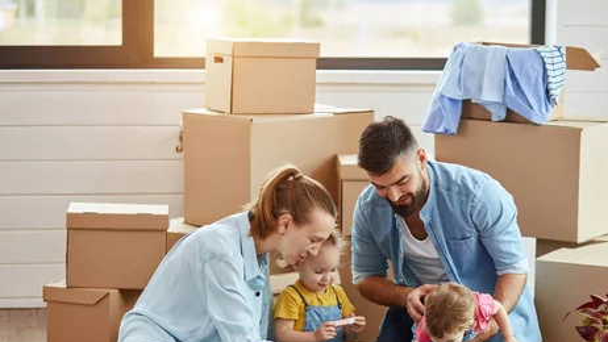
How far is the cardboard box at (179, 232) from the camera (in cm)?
601.1
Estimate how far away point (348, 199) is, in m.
6.14
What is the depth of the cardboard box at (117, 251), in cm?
591.4
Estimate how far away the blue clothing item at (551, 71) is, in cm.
601.1
